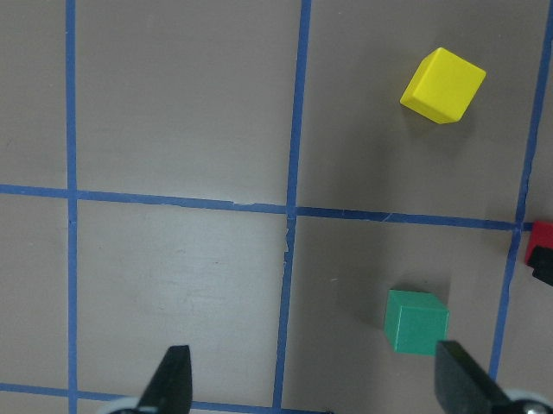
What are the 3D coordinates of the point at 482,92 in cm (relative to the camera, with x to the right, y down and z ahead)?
(20.8, -11.8, 40.8)

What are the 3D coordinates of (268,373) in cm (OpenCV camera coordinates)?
(-1.2, 18.9, 46.0)

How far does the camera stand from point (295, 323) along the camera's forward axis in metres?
0.450

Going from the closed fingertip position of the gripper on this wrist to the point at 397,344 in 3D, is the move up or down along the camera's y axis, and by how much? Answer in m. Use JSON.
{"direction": "down", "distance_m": 0.077}

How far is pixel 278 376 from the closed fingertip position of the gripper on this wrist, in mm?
330

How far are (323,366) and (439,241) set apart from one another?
192mm

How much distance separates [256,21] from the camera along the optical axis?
40.5 centimetres

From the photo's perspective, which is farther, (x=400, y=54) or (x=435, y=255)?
(x=435, y=255)

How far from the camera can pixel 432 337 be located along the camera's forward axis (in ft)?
1.293

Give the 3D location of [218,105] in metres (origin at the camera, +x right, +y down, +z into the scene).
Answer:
(-0.063, -0.108, 0.418)

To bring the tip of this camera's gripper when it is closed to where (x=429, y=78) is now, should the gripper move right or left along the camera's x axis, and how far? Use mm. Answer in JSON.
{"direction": "right", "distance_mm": 123}

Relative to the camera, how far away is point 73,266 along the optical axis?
1.473ft

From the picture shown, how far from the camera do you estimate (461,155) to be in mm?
417

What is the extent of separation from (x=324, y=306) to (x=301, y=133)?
19.2 centimetres

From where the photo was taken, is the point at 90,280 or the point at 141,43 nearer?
the point at 141,43

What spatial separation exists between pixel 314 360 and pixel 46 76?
0.424 metres

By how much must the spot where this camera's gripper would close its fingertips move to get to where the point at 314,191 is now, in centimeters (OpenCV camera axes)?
(2.6, -7.6, 26.8)

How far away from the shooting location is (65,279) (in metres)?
0.451

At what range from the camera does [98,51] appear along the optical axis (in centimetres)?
41.3

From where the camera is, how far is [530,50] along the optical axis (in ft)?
1.313

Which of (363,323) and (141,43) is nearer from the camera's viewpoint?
(141,43)

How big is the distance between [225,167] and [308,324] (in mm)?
197

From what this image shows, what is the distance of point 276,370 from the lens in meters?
0.459

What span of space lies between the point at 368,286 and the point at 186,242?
206 millimetres

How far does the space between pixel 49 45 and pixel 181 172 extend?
0.188 m
